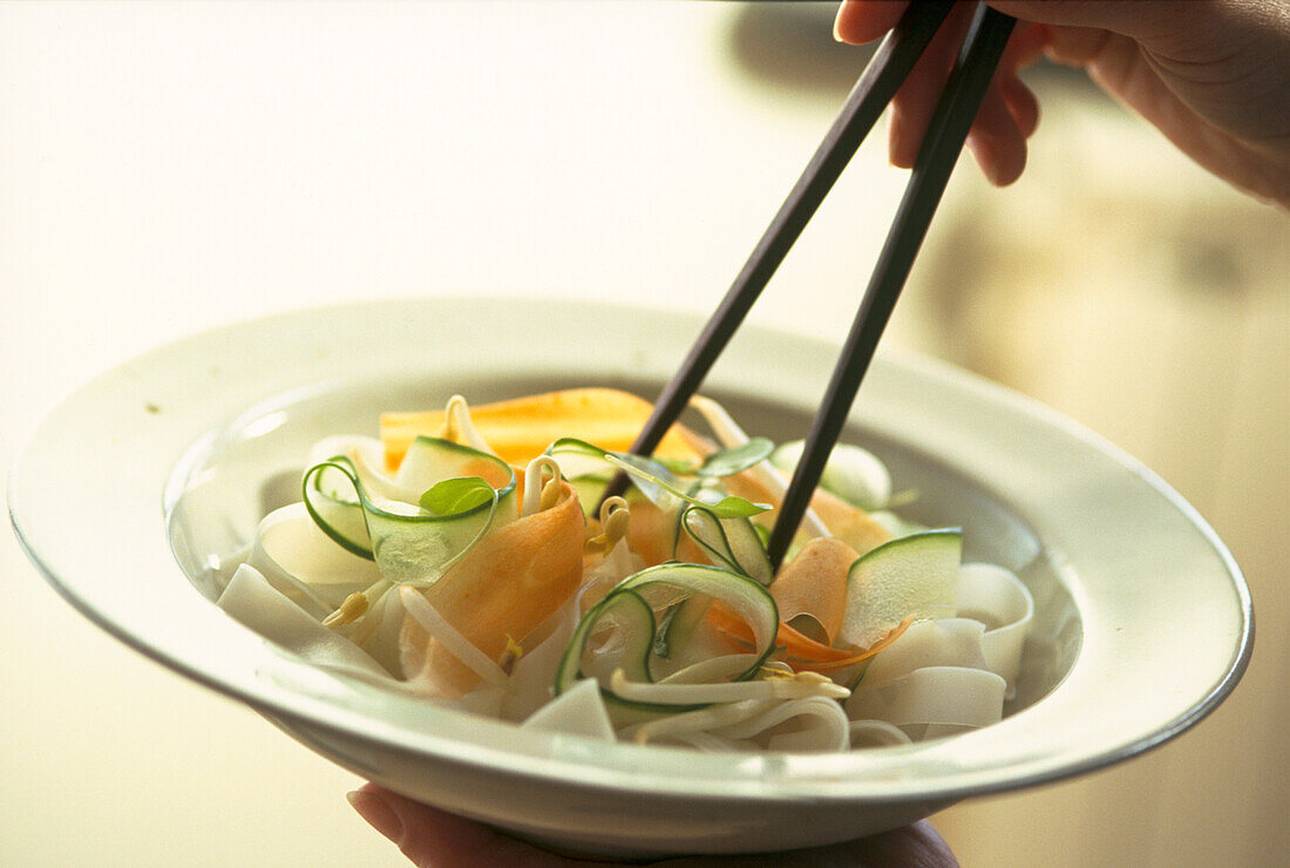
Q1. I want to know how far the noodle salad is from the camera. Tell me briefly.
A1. About 37.4 cm from the camera.

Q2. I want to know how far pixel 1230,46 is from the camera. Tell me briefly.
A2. About 46.0 cm from the camera.

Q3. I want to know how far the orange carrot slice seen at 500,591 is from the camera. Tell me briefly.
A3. About 37.5 cm from the camera.

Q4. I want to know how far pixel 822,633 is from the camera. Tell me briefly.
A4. About 40.3 cm from the camera.

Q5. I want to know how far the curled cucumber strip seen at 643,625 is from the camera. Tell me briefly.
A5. About 36.9 cm from the camera.

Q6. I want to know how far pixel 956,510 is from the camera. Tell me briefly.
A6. About 49.8 cm from the camera.

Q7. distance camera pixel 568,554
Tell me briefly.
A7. Roughly 38.0 cm.

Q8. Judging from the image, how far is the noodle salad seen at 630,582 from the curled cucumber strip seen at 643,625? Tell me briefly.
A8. approx 1.0 cm

